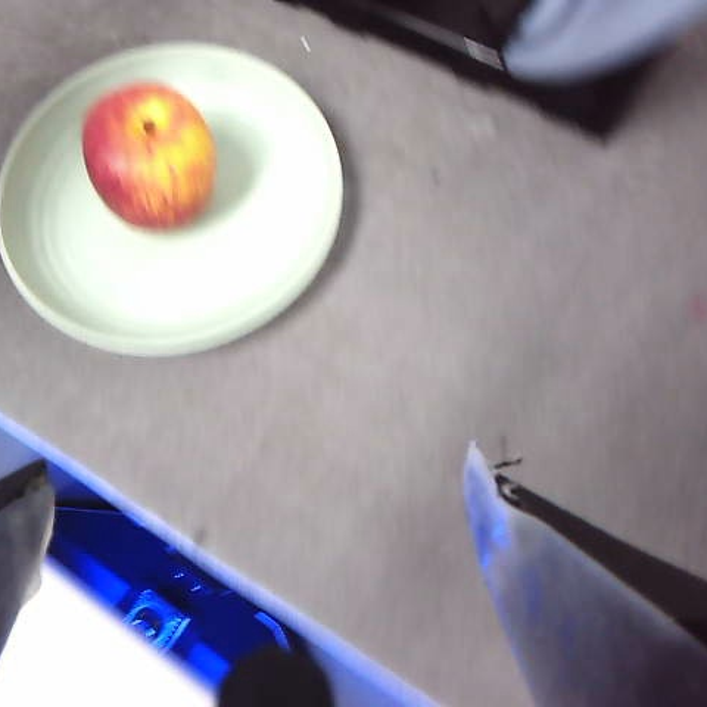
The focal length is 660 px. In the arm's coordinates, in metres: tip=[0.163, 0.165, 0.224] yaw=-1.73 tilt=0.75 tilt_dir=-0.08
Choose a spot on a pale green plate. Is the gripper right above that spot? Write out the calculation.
Pale green plate: pixel (128, 290)
Where the gripper would land: (289, 560)
Offset right in the picture ≈ -0.092 m
Offset up in the picture ≈ 0.148 m
Picture right, in the arm's axes = (cos(yaw), sin(yaw)) = (cos(-1.73), sin(-1.73)) = (-0.159, -0.987)
Picture up, in the arm's axes = (-sin(yaw), cos(yaw)) = (0.987, -0.159)
Move = offset right * picture right + offset up * picture up = -0.092 * (-0.159, -0.987) + 0.148 * (0.987, -0.159) = (0.161, 0.067) m
Goal = tip + move = (0.163, 0.165) + (0.161, 0.067) = (0.324, 0.232) m
Length of the move = sqrt(0.161^2 + 0.067^2) = 0.174 m
Lined up (within 0.02 m)? 0.174 >= 0.02, so no
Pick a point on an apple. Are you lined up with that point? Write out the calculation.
Apple: pixel (149, 148)
Where the gripper would land: (289, 560)
Offset right in the picture ≈ -0.067 m
Offset up in the picture ≈ 0.194 m
Picture right, in the arm's axes = (cos(yaw), sin(yaw)) = (cos(-1.73), sin(-1.73)) = (-0.159, -0.987)
Picture up, in the arm's axes = (-sin(yaw), cos(yaw)) = (0.987, -0.159)
Move = offset right * picture right + offset up * picture up = -0.067 * (-0.159, -0.987) + 0.194 * (0.987, -0.159) = (0.202, 0.035) m
Goal = tip + move = (0.163, 0.165) + (0.202, 0.035) = (0.365, 0.200) m
Length of the move = sqrt(0.202^2 + 0.035^2) = 0.205 m
Lined up (within 0.02 m)? 0.205 >= 0.02, so no
